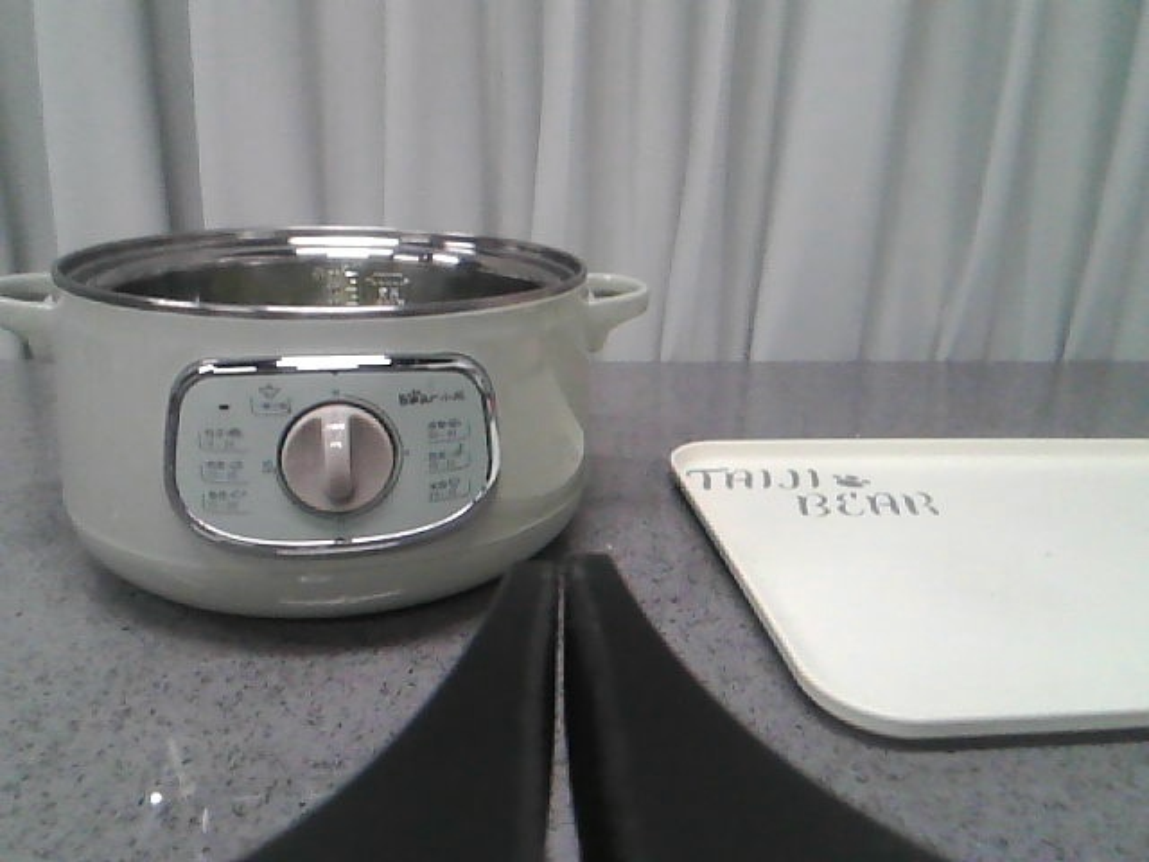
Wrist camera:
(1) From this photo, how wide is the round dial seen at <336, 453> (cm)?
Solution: About 4.0 centimetres, judging by the image.
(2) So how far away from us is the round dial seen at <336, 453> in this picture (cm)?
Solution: Close to 31.0 centimetres.
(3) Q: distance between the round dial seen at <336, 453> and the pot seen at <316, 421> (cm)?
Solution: Around 1.4 centimetres.
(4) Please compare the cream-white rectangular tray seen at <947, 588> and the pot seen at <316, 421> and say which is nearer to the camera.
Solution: The pot sits closer.
